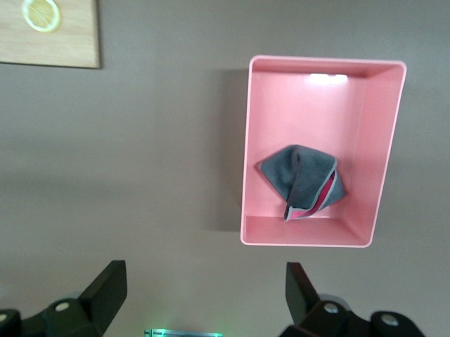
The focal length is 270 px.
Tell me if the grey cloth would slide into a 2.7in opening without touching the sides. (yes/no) no
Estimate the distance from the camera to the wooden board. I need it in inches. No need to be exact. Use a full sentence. The estimated depth of the wooden board from the camera is 19in.
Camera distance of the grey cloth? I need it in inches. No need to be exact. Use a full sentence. The camera sees the grey cloth at a depth of 21in.
